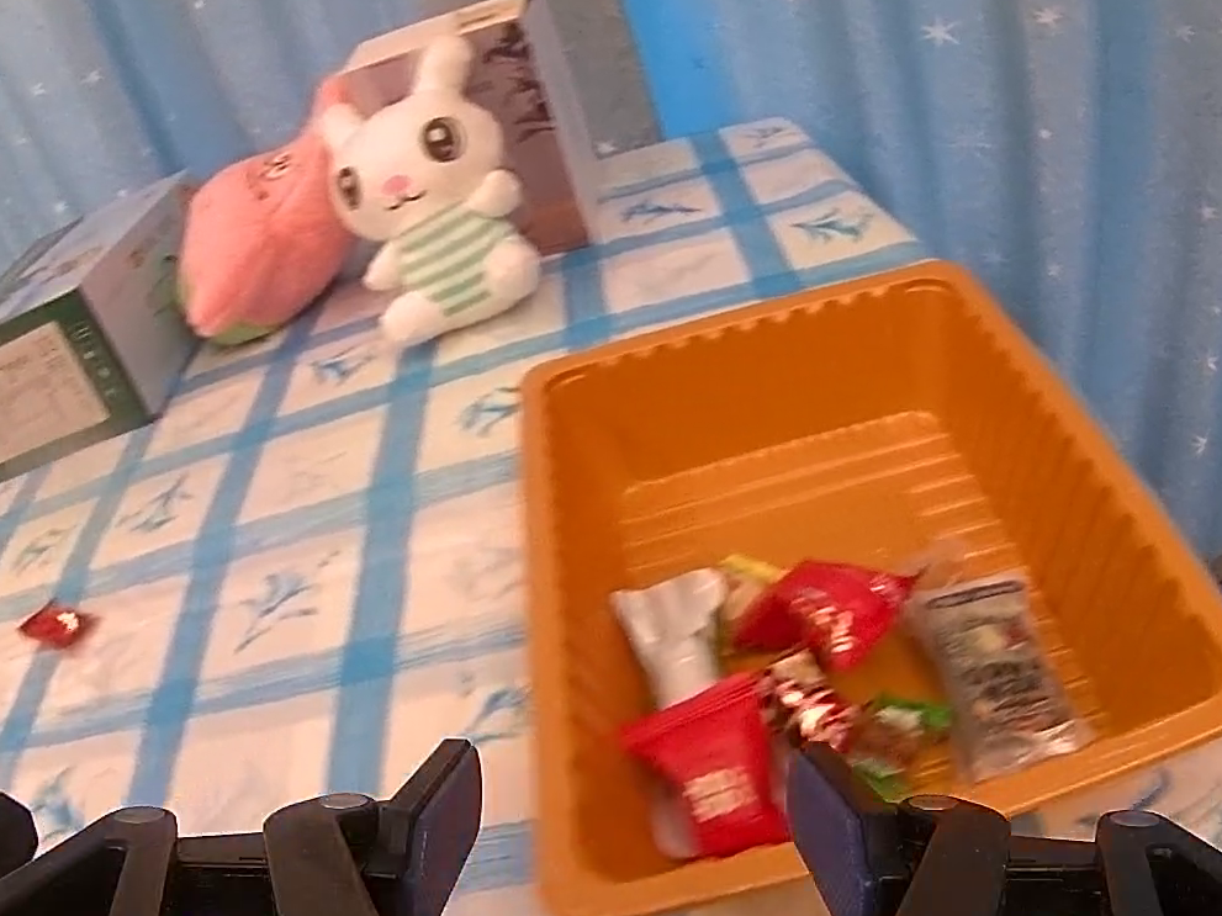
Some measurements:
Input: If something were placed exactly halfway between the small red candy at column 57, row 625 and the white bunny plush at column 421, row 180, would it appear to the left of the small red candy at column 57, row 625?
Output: no
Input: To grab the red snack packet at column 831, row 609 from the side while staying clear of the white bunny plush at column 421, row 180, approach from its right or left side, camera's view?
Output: right
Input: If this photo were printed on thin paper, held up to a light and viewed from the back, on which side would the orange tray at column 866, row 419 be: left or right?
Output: left
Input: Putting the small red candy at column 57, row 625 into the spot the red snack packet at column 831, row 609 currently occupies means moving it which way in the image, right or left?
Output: right
